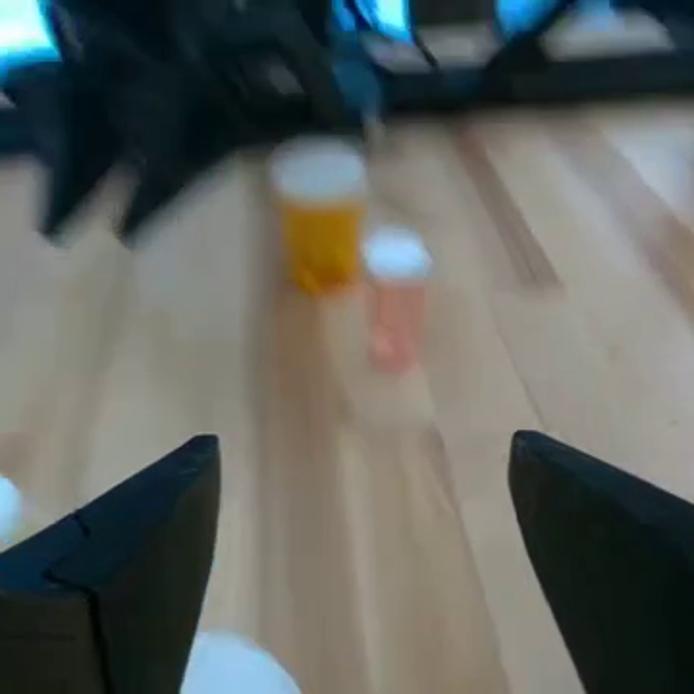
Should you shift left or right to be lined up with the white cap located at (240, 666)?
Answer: left
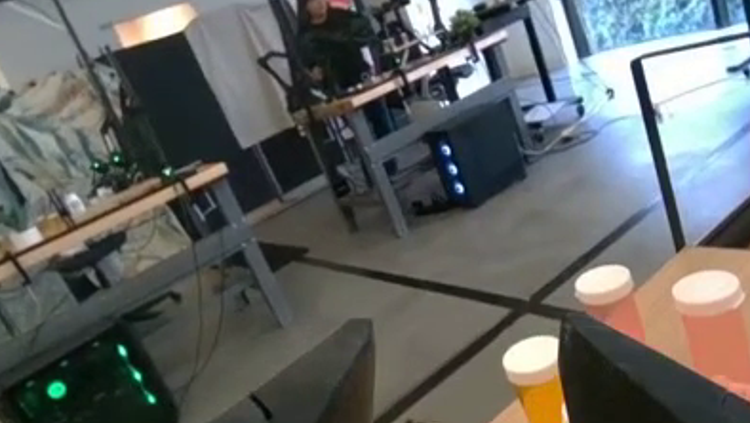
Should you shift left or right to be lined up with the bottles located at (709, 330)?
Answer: right
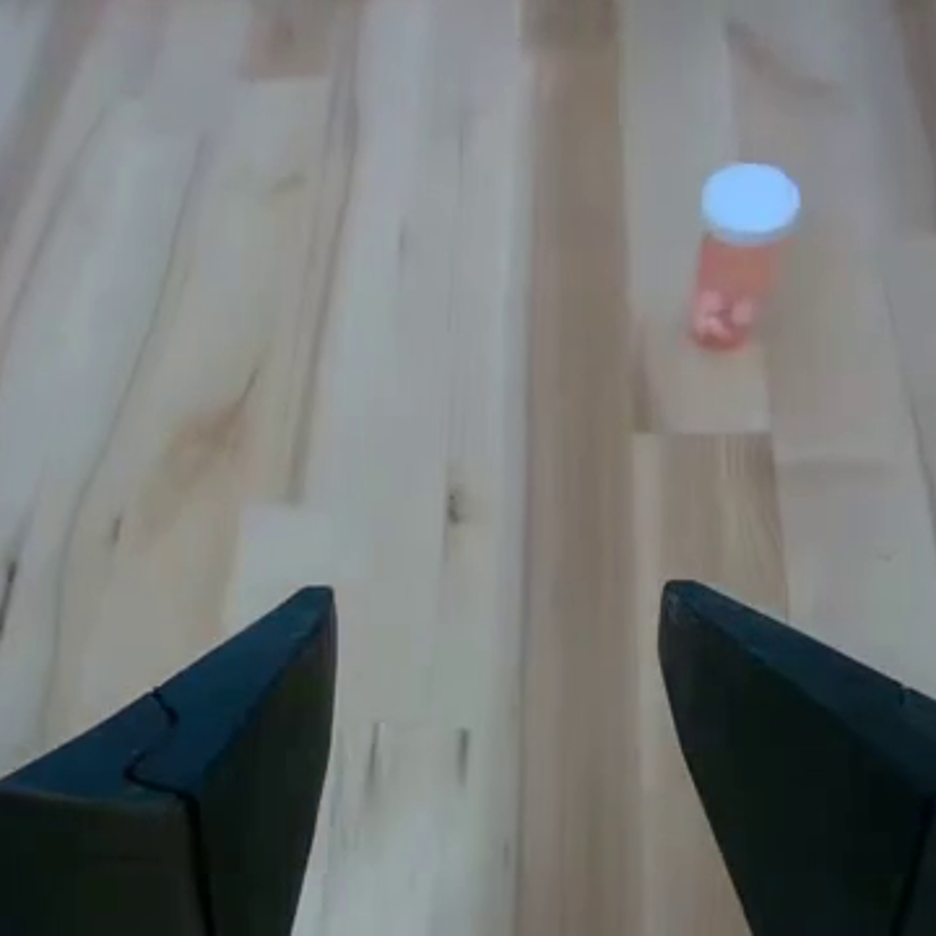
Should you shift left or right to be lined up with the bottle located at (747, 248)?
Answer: right
